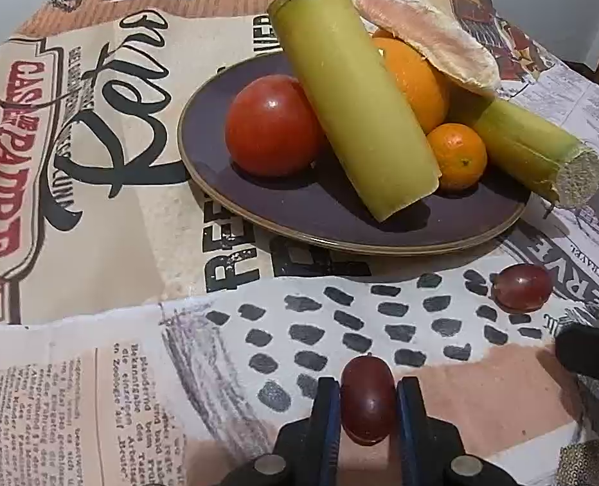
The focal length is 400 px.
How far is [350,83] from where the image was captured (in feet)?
0.474

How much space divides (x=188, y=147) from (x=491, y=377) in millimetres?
164

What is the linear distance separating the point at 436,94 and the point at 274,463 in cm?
17.5

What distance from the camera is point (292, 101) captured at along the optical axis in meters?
0.161

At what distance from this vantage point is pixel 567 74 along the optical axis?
31.6cm

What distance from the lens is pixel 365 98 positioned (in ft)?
0.477

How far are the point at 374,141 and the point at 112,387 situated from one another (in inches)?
5.35

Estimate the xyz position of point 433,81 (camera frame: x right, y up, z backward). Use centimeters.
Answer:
(6.3, 8.2, -17.7)

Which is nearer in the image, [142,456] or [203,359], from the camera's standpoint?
[142,456]

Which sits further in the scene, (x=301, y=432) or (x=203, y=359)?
(x=203, y=359)

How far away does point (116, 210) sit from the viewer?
0.182m

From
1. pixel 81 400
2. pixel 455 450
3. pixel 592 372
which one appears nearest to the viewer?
pixel 455 450

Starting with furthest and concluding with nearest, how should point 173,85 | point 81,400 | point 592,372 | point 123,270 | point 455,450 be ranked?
point 173,85 > point 123,270 > point 81,400 > point 592,372 > point 455,450

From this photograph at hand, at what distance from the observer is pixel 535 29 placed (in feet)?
4.749

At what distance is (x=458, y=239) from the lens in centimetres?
15.1

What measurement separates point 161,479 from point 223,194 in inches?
4.30

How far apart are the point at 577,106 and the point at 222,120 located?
291 mm

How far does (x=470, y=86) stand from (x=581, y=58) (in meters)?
2.267

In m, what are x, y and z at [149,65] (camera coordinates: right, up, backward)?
(-0.127, 0.146, -0.284)

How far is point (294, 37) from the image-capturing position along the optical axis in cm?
14.5

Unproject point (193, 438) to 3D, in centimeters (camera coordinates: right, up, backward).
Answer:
(-3.7, -6.2, -11.6)

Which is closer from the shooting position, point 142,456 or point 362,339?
point 142,456

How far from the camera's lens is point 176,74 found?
0.280 meters
